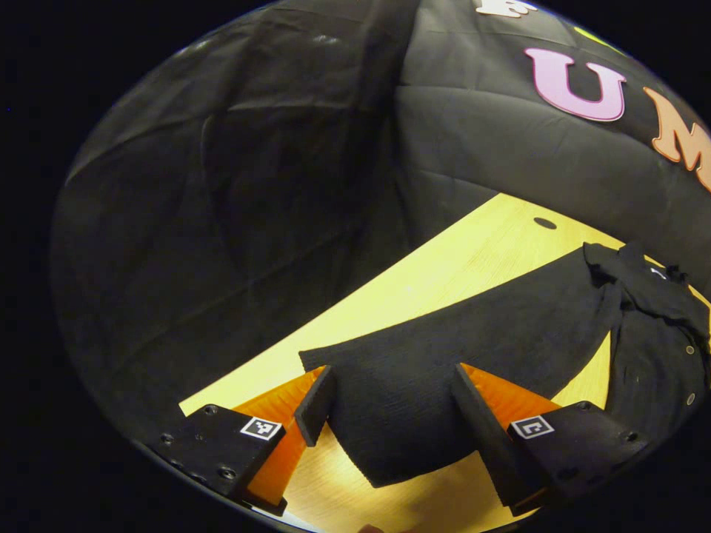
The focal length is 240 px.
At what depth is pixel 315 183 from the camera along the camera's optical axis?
0.484 metres

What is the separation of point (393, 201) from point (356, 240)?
0.226 meters

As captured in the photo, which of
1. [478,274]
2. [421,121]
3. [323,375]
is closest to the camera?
[323,375]

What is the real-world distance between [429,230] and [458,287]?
0.574 m

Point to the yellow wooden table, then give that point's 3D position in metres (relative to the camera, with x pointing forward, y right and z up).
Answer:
(455, 259), at (0.302, 0.138, 0.011)

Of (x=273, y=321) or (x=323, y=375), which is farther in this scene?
(x=273, y=321)

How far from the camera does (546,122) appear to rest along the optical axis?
0.338m

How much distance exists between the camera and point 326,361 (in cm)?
17.5

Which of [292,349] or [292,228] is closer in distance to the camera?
[292,349]

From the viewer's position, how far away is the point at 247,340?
48.6cm

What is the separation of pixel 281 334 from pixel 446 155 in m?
0.738

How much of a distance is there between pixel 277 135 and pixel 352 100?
23.1cm

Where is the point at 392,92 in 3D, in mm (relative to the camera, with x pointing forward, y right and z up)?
(564, 87, 647)

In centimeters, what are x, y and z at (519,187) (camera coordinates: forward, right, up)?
(49.6, 43.9, 25.3)

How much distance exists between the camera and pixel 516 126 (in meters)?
0.406

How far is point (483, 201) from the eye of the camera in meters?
0.597

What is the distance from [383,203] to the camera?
0.765 metres

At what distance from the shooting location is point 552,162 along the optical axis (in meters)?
0.389
